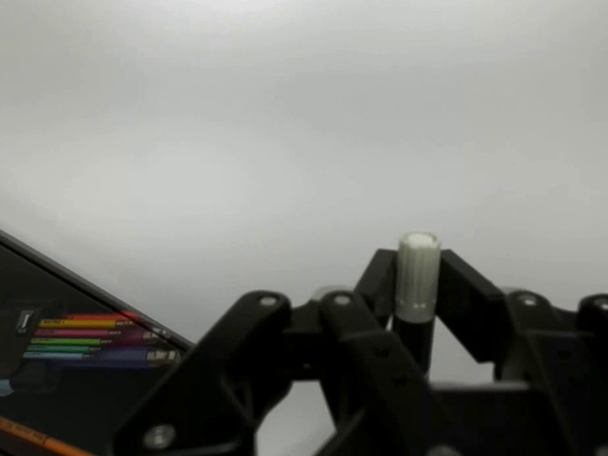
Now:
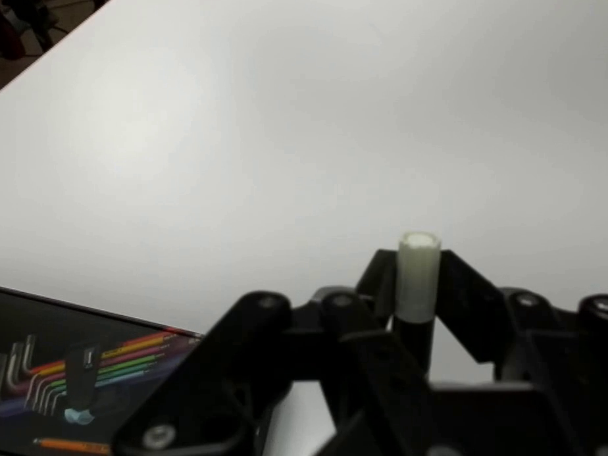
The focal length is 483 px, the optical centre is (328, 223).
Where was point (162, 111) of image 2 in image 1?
[201, 20]
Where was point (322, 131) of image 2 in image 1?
[382, 111]
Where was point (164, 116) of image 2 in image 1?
[200, 28]
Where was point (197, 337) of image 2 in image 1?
[155, 332]
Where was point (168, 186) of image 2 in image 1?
[179, 123]
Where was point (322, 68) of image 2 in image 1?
[412, 25]
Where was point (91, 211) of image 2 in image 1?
[80, 126]
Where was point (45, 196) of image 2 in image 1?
[30, 89]
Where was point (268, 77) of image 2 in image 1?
[343, 17]
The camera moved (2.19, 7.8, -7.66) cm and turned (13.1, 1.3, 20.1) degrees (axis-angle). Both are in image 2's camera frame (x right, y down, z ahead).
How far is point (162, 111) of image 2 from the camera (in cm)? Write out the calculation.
Match in image 1: (201, 20)
Lens distortion: small
With the camera's turn undone = (201, 20) rotated by (-13.1, -1.3, -20.1) degrees = (156, 191)
Parallax in y = 191 - 111 = 80 px
Pixels from centre = 191 - 223 = -32 px
Depth = (focal length * move down - pixels from centre * move ahead) / parallax = (483 * 7.8 - (-32) * (-7.66)) / 80 = (3767.4 - 245.12) / 80 = 3522.28 / 80 = 44.0 cm
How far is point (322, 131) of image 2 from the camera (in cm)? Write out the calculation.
Match in image 1: (382, 111)
Lens distortion: small
With the camera's turn undone = (382, 111) rotated by (-13.1, -1.3, -20.1) degrees = (348, 212)
Parallax in y = 212 - 131 = 81 px
Pixels from centre = 212 - 223 = -11 px
Depth = (focal length * move down - pixels from centre * move ahead) / parallax = (483 * 7.8 - (-11) * (-7.66)) / 81 = (3767.4 - 84.26) / 81 = 3683.14 / 81 = 45.5 cm
